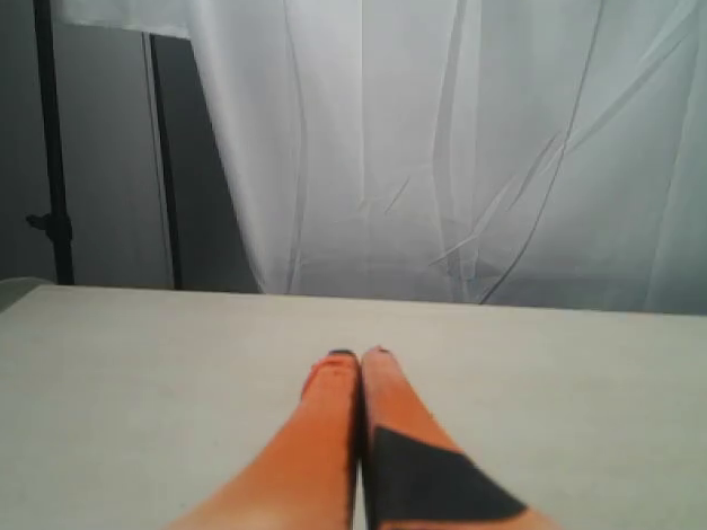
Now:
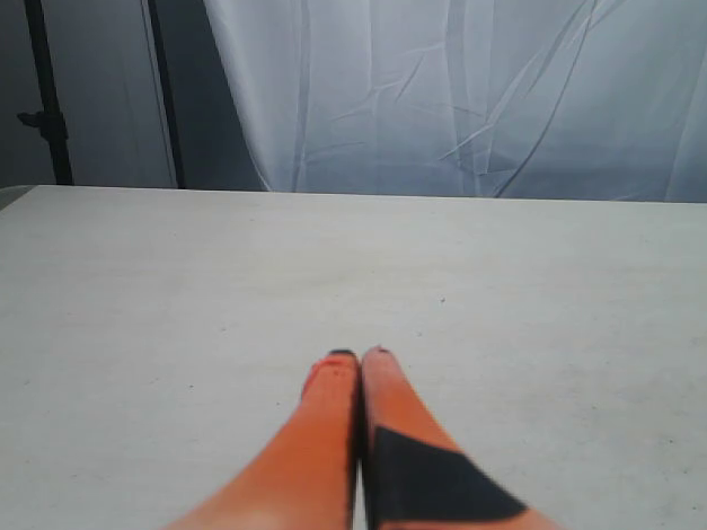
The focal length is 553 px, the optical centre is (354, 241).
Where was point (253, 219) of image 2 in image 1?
[247, 324]
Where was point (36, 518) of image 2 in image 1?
out of view
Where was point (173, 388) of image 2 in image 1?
[162, 511]
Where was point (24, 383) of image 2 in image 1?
[17, 502]
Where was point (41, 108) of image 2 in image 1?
[49, 211]
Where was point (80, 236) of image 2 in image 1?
[78, 341]
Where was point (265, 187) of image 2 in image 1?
[260, 287]
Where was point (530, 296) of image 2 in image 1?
[514, 413]
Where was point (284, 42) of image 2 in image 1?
[284, 157]
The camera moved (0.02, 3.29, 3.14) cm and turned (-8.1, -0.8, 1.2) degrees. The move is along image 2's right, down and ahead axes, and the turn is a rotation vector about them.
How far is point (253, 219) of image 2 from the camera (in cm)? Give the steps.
Match in image 1: (247, 324)
Lens distortion: small
Corrected for the turn = (247, 324) rotated by (8.1, 0.8, -1.2) degrees = (257, 247)
Shift in y = 247 - 219 = 28 px
Pixels from centre = 247 - 241 = 6 px
Depth = (focal length · move down - pixels from centre · move ahead) / shift = (553 · 3.29 - 6 · 3.14) / 28 = (1819.37 - 18.84) / 28 = 1800.53 / 28 = 64.3 cm
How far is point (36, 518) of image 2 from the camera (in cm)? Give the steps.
Match in image 1: out of view, so can't triangulate
Estimated depth ≈ 30.5 cm
